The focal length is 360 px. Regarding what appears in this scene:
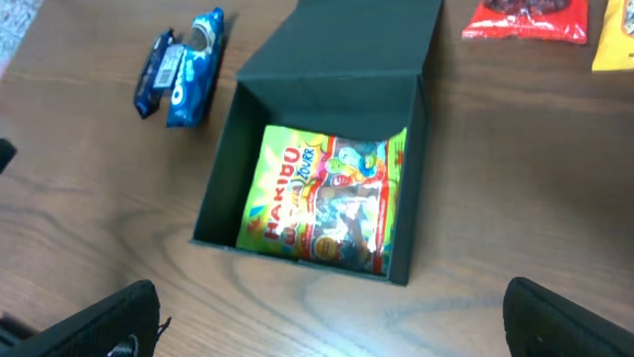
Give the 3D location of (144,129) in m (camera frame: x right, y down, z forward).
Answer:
(-0.260, -0.074, 0.540)

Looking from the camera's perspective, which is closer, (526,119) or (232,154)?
(526,119)

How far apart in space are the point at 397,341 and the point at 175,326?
0.839 feet

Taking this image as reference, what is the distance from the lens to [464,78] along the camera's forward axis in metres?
0.376

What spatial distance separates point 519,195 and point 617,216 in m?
0.074

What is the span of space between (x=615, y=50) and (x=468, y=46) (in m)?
0.131

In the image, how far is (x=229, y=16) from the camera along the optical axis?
549 millimetres

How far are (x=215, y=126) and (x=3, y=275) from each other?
1.361 feet

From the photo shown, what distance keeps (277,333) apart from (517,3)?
1.371 ft

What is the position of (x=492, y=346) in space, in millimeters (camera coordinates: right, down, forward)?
(148, 142, 294)

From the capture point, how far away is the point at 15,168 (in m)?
0.634

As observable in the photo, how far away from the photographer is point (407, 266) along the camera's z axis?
328 millimetres

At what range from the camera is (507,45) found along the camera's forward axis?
0.369 m

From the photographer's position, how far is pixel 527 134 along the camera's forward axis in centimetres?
33.4

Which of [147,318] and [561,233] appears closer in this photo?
[147,318]

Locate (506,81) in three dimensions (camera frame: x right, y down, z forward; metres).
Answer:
(0.195, -0.100, 0.358)

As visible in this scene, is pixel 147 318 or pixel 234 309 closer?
pixel 147 318

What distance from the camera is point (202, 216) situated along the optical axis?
0.355 meters

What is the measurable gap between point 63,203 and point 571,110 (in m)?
0.681

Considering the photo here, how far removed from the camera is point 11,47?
786mm

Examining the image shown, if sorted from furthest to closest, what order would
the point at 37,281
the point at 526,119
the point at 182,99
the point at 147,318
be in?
the point at 37,281
the point at 182,99
the point at 526,119
the point at 147,318

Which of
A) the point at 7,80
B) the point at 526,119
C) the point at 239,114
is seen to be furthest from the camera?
the point at 7,80

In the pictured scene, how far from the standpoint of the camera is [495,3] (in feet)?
1.188
